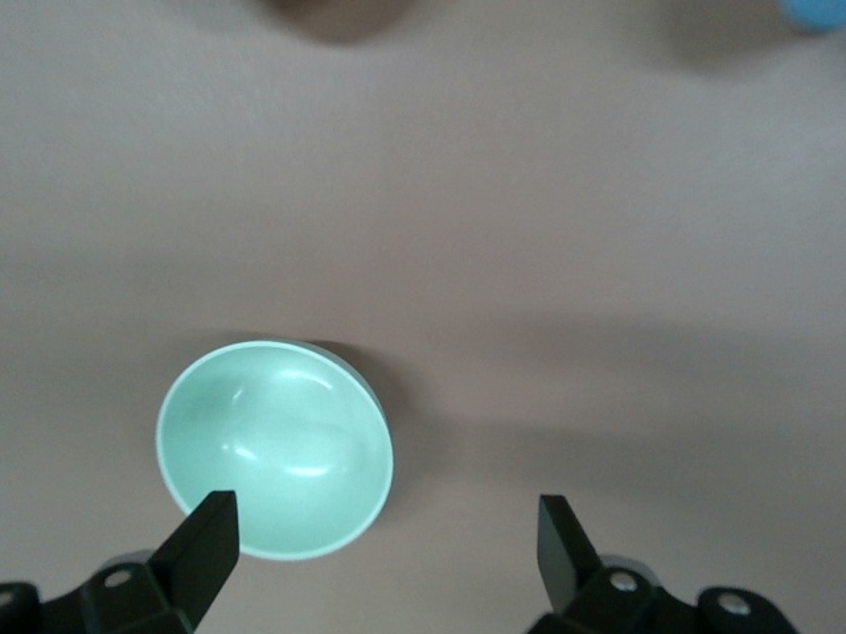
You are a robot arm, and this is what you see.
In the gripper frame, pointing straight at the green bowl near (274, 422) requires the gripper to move down.
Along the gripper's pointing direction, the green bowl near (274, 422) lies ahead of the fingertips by 17 cm.
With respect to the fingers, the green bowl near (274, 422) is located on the left.
